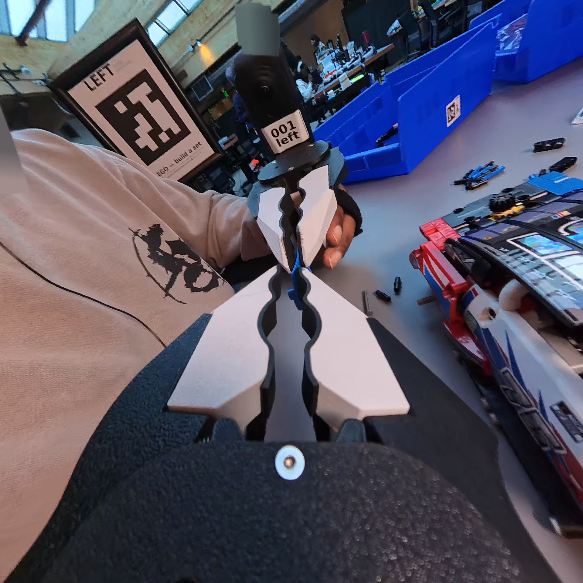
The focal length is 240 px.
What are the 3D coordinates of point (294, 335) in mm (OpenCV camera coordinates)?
(3, 45, 250)

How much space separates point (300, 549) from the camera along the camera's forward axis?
0.039m

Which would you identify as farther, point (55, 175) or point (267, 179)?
point (55, 175)

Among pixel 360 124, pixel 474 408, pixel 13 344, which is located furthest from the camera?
pixel 360 124

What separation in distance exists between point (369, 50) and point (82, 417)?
315.9 cm

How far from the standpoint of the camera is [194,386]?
68mm

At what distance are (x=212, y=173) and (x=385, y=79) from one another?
3.673 metres

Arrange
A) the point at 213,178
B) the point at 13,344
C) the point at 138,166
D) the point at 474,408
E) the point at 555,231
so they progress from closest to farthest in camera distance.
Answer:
the point at 555,231, the point at 474,408, the point at 13,344, the point at 138,166, the point at 213,178

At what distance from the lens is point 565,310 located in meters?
0.086

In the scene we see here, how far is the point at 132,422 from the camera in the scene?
0.197 feet

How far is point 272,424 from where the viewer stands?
0.191 metres

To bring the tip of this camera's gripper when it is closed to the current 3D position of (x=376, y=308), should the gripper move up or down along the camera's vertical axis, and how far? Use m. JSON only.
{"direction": "down", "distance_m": 0.030}

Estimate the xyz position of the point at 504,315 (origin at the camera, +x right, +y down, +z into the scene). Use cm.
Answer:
(10.2, 1.2, 11.7)

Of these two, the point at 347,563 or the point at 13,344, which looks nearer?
the point at 347,563

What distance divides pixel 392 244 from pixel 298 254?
0.538 ft

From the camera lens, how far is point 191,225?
1.306ft

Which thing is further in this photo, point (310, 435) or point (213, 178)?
point (213, 178)

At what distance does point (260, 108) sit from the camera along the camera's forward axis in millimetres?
211

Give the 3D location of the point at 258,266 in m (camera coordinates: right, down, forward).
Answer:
(-0.053, -0.039, 0.387)

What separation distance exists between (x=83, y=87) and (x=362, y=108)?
0.630 meters

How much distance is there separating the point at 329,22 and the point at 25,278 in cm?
732.2

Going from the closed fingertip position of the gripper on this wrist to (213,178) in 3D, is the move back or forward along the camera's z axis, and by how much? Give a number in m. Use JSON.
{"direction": "forward", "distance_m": 3.492}

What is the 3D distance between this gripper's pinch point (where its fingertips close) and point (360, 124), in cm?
53.9

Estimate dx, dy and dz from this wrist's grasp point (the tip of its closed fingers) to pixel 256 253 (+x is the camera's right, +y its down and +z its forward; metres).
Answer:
(-0.055, -0.046, 0.234)

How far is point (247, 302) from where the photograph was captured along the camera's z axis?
10.2 cm

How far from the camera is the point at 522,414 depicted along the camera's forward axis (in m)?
0.110

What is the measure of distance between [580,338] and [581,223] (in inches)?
1.99
